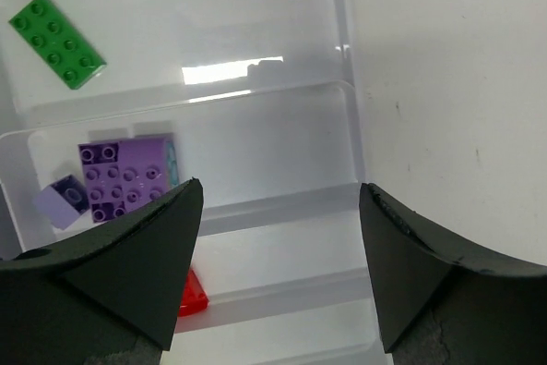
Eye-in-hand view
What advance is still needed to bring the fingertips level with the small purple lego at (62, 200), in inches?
2 inches.
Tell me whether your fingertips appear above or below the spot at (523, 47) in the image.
Below.
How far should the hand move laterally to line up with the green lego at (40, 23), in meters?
Left 0.18 meters.
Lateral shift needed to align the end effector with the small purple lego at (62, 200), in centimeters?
Left 17 centimeters.
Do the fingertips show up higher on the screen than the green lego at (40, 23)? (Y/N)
N.
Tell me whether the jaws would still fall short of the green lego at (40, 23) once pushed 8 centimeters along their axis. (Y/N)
Y.
